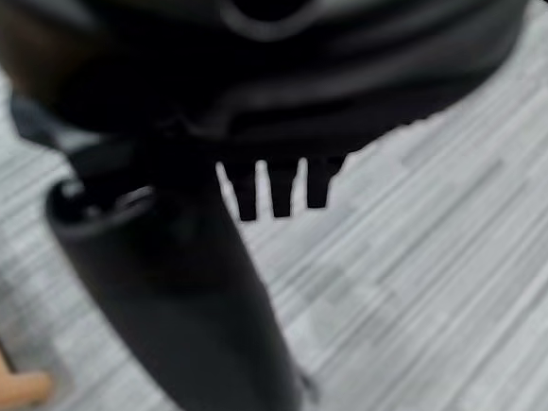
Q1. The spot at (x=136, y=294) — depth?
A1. Around 0.064 m.

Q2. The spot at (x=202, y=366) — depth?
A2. Around 0.075 m.

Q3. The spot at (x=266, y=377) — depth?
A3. Around 0.085 m.

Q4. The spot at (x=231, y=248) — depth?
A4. Around 0.073 m.

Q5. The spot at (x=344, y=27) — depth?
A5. Around 0.046 m.

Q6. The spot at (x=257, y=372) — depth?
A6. Around 0.082 m.

